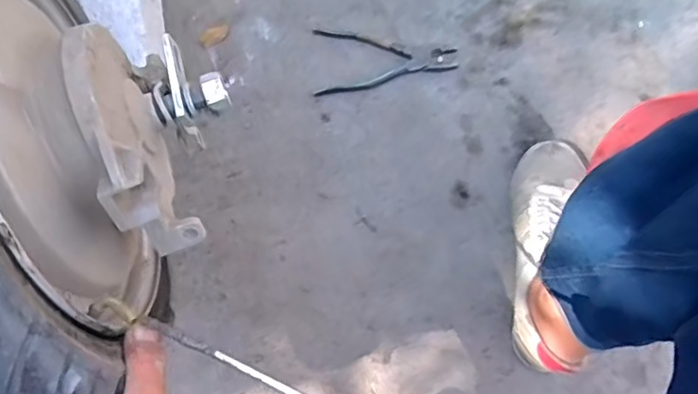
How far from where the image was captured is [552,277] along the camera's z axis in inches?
22.16

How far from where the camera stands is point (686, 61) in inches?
28.62

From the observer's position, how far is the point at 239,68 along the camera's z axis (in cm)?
77.3

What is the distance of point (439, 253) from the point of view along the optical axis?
697mm

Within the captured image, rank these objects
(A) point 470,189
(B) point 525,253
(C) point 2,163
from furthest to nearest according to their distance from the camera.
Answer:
1. (A) point 470,189
2. (B) point 525,253
3. (C) point 2,163

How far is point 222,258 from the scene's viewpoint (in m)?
0.721

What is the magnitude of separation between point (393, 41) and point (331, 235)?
0.273m

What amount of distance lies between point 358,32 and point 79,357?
0.573 m

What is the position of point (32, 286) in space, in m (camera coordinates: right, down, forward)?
(-0.153, 0.043, 0.276)

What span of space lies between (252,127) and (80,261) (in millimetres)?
427

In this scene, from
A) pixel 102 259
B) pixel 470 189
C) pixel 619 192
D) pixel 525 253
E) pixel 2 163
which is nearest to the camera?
pixel 2 163

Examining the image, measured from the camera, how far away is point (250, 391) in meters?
0.685

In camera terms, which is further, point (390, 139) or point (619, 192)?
point (390, 139)

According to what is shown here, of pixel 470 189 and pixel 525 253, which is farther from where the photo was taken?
pixel 470 189

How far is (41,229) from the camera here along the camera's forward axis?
0.309 metres

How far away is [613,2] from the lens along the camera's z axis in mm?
739

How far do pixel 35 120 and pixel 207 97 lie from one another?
10.3 cm

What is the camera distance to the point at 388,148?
0.726m

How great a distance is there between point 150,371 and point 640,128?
0.506 meters

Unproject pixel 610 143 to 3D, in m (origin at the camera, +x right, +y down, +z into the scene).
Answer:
(0.275, -0.056, 0.602)

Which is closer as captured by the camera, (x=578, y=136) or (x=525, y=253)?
(x=525, y=253)

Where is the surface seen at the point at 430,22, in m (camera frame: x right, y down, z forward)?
(0.108, -0.231, 0.759)

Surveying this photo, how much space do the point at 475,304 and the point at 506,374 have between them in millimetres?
88
